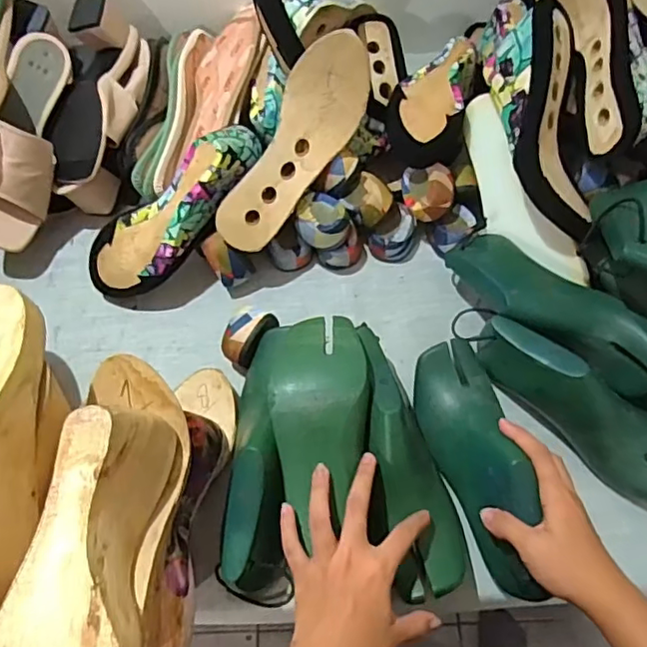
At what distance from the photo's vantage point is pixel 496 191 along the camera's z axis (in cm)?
62.1

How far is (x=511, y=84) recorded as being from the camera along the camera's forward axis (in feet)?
1.86

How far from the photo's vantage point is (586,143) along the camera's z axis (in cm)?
57.5

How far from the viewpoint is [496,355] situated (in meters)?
0.55

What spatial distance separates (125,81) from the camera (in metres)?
0.71

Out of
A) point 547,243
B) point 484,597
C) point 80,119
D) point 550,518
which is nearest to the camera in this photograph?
point 550,518

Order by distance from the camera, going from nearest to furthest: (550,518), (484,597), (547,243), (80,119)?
(550,518), (484,597), (547,243), (80,119)

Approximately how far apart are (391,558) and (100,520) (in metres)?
0.21

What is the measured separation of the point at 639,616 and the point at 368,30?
2.193ft

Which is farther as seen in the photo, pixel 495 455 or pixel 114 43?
pixel 114 43

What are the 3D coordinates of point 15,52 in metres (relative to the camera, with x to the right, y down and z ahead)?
(-0.341, -0.300, 0.636)

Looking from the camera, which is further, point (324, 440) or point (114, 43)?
point (114, 43)

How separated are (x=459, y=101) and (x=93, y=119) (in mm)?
408

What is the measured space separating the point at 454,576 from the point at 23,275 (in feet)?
1.91

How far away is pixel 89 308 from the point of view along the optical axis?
0.66m

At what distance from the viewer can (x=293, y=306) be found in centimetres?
63.5

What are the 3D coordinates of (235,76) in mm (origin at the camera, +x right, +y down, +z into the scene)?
(-101, -283, 659)

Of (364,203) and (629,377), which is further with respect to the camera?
(364,203)

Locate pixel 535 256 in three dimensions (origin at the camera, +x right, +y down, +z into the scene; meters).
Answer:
(0.219, -0.070, 0.594)

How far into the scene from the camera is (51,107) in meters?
0.66

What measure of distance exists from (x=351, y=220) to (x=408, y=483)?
0.952 feet

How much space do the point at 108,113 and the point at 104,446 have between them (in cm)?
44.7

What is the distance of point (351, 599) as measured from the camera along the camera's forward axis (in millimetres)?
396
